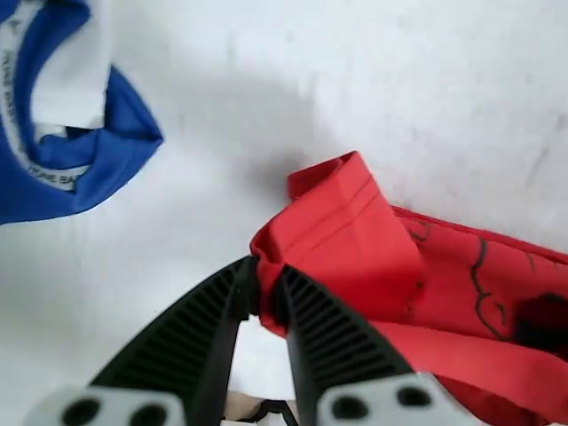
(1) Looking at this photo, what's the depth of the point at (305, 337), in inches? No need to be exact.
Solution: approximately 4 in
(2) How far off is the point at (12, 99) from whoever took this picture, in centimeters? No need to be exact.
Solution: approximately 15 cm
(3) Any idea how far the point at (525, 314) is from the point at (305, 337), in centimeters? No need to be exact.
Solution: approximately 17 cm
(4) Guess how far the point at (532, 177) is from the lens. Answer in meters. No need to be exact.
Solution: approximately 0.21 m
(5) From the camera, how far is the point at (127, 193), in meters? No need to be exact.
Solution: approximately 0.21 m
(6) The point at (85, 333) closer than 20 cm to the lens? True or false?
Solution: false
